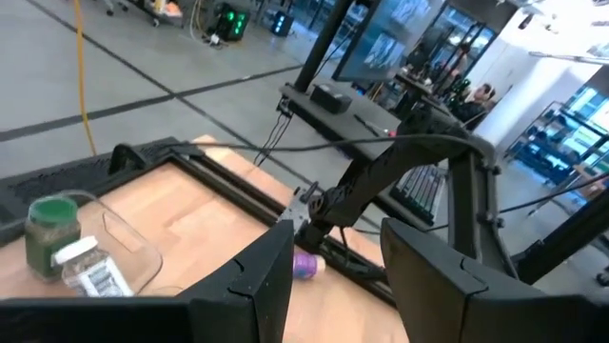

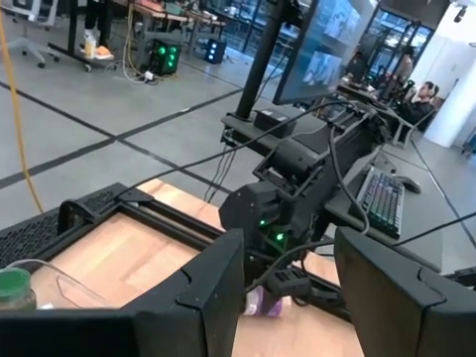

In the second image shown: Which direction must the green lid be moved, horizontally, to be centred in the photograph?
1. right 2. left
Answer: 1
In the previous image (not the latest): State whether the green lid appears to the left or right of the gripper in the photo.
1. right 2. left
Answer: 2
